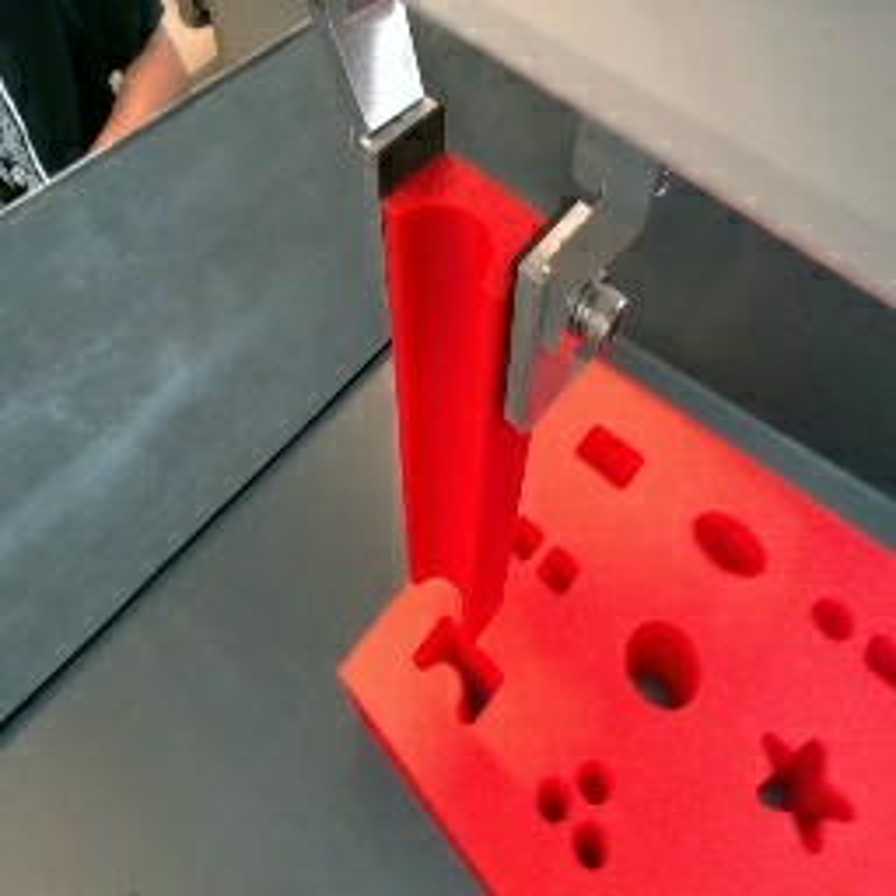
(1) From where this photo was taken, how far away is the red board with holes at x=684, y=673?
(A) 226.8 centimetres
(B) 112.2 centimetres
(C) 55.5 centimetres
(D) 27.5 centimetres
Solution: (D) 27.5 centimetres
